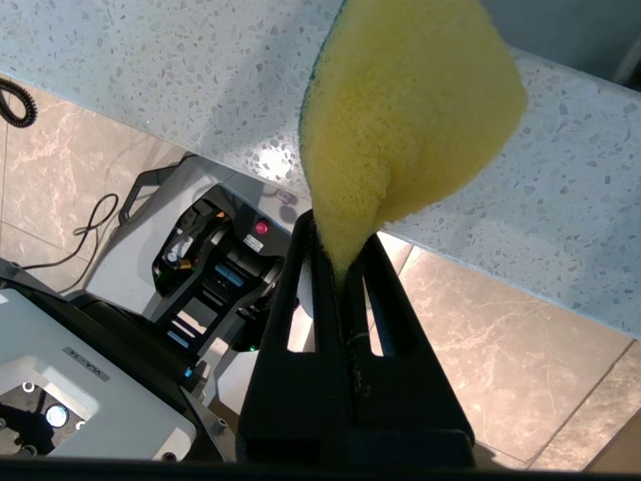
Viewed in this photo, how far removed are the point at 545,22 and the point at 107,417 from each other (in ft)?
1.50

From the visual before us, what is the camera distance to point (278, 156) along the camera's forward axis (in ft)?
0.74

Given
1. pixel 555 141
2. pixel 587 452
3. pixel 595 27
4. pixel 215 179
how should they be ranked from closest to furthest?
pixel 555 141
pixel 595 27
pixel 215 179
pixel 587 452

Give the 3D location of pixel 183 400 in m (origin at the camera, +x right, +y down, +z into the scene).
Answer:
(-0.119, 0.138, 0.366)

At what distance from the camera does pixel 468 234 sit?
8.73 inches

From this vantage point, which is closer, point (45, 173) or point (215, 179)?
point (215, 179)

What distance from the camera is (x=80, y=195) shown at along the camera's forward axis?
1.26 m

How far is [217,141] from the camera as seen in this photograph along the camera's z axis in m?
0.23

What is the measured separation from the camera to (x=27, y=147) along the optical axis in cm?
123.8

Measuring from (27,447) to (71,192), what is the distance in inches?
43.71

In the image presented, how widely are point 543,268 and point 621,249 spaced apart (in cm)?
3.4

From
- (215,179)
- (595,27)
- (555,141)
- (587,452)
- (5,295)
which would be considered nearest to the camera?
(555,141)

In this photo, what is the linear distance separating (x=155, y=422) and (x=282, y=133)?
234 mm

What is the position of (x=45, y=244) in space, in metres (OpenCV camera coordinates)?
(-0.907, 0.014, 1.357)

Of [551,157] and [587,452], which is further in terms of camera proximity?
[587,452]

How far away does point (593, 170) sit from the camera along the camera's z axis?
0.664 feet

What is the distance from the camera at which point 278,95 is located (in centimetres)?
21.6

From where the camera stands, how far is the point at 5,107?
119.9cm

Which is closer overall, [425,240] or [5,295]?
[425,240]

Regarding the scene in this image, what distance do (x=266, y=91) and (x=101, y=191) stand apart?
47.21 inches

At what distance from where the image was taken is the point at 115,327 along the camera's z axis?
1.411ft

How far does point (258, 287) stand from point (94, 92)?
0.76 m

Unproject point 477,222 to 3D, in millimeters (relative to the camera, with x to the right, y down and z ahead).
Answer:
(77, -9, 219)
